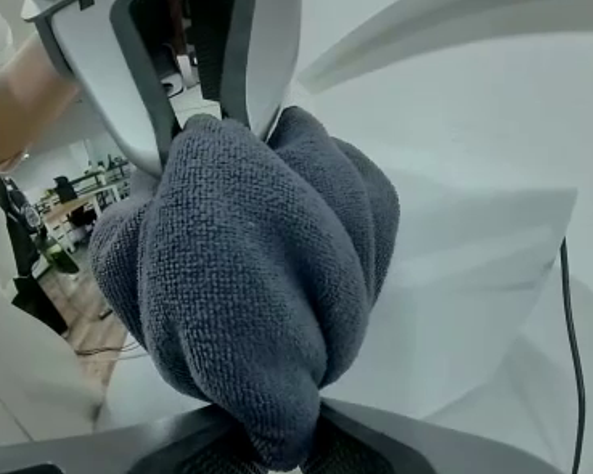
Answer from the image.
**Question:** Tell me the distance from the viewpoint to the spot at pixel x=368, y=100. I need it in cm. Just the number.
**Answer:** 126.6

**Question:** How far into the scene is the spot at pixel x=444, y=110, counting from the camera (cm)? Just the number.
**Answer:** 79.3

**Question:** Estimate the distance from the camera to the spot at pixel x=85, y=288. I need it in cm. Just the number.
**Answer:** 193.3

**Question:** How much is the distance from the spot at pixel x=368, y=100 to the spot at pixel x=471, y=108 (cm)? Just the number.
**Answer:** 69.4

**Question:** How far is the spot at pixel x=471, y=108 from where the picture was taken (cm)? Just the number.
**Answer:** 67.5

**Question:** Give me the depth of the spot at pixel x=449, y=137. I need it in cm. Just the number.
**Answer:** 80.0

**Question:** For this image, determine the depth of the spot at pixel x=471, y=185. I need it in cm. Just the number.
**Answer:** 74.0

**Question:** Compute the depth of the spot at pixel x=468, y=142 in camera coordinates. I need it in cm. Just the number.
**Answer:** 72.3

